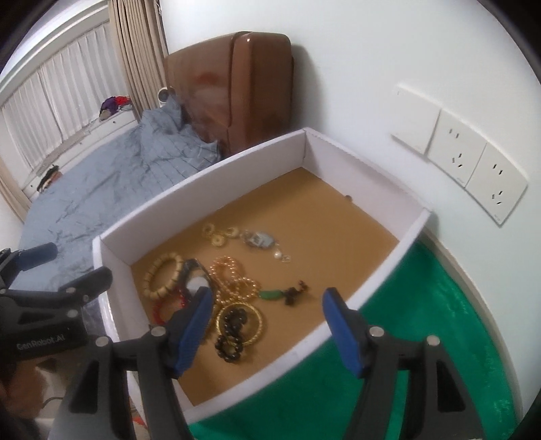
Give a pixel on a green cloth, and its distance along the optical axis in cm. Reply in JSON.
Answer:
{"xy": [428, 299], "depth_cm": 26.9}

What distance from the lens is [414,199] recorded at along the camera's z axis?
0.901 ft

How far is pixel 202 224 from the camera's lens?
389 mm

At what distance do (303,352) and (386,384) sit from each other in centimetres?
13.4

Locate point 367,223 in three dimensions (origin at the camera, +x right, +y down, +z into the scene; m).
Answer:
(0.193, -0.020, 0.370)

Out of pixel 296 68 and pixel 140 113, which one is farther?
pixel 140 113

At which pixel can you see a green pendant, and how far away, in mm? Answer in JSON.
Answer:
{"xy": [272, 294], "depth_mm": 298}

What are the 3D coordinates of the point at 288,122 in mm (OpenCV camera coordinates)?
(53, -284, 475)

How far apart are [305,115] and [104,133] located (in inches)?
111.83

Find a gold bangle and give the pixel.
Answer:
[240, 322]

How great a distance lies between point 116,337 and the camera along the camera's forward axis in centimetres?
16.8

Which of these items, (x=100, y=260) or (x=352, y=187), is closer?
(x=100, y=260)

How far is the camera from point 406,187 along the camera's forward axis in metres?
0.290

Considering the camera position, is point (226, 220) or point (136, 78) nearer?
point (226, 220)

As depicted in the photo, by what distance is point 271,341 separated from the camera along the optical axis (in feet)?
0.859

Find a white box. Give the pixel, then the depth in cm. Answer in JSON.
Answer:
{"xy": [409, 234], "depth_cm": 23.7}

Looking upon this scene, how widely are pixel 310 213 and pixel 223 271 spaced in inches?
7.58

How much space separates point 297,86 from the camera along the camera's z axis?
0.424 metres

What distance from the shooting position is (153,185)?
820mm

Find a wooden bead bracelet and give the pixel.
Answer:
(162, 276)

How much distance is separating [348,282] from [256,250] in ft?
0.528

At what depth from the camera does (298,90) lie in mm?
429
